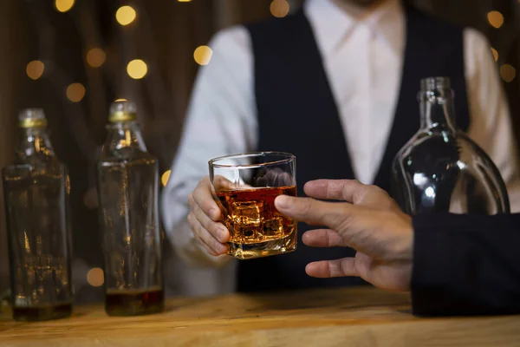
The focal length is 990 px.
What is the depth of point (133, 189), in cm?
111.1
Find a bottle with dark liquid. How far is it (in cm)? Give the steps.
Pixel: (130, 217)
Edge pixels: (121, 101), (135, 314)
Apparent span = sqrt((135 - 121)^2 + (314 - 101)^2) = 213 px
Actual span: about 24.1 cm
Depth = focal length * actual span / apparent span = 990 * 24.1 / 213 = 112.0 cm
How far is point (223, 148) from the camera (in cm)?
155.2
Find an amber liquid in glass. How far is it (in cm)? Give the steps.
Pixel: (257, 222)
Edge pixels: (224, 191), (289, 252)
Apparent span = sqrt((289 - 224)^2 + (252 - 191)^2) = 89 px
Actual span: about 9.0 cm
Depth = focal length * actual span / apparent span = 990 * 9.0 / 89 = 100.1 cm
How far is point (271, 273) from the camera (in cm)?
162.9
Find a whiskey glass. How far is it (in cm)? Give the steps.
Pixel: (255, 202)
Edge pixels: (248, 153), (263, 256)
Apparent span = sqrt((263 - 248)^2 + (256 - 153)^2) = 104 px
Actual span: about 10.4 cm
Depth = focal length * actual span / apparent span = 990 * 10.4 / 104 = 99.0 cm
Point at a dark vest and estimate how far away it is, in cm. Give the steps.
Pixel: (321, 125)
Edge pixels: (240, 289), (409, 8)
Apparent span = sqrt((409 - 240)^2 + (289 - 8)^2) = 328 px
Actual span: about 53.6 cm
Depth = focal length * actual span / apparent span = 990 * 53.6 / 328 = 161.8 cm
